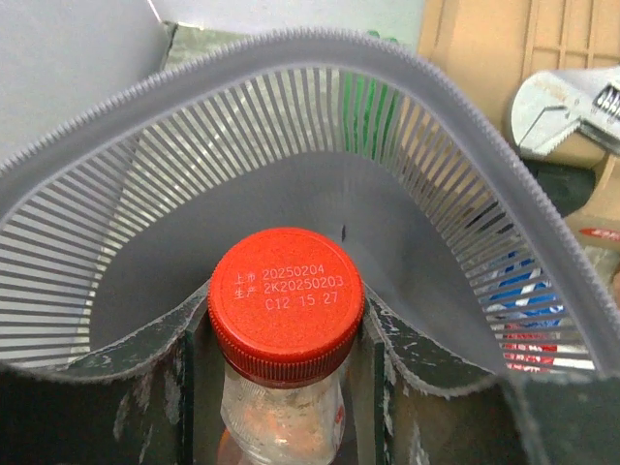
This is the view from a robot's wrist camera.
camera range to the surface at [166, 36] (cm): 56.3
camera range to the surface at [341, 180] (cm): 27.6
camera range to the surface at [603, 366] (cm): 14.5
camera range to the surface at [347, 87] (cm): 20.6
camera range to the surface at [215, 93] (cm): 20.4
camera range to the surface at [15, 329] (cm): 20.9
